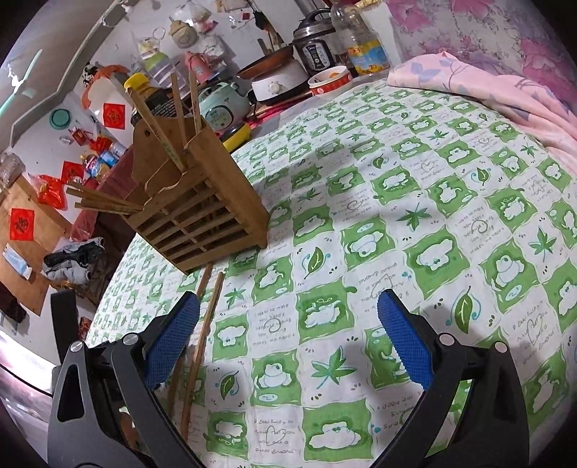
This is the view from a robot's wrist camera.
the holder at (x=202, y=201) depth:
8 in
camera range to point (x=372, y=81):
17 in
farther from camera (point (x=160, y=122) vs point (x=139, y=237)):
point (x=139, y=237)
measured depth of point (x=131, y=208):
9 in
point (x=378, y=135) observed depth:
11 in
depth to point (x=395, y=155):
9 in
